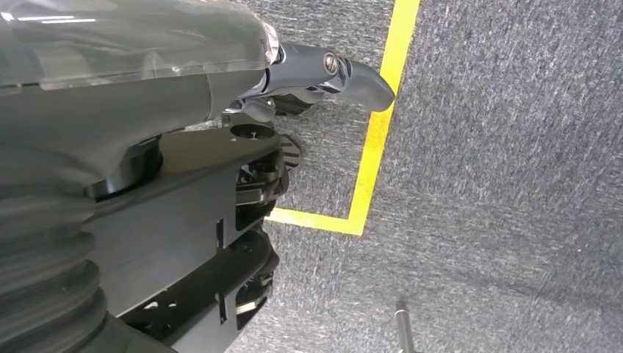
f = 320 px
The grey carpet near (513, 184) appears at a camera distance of 0.544 m.
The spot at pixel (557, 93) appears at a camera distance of 0.468 m.
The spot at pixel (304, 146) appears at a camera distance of 0.545 m.
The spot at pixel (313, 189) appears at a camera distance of 0.584 m.
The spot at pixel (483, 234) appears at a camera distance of 0.600 m.
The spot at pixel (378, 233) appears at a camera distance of 0.619 m.
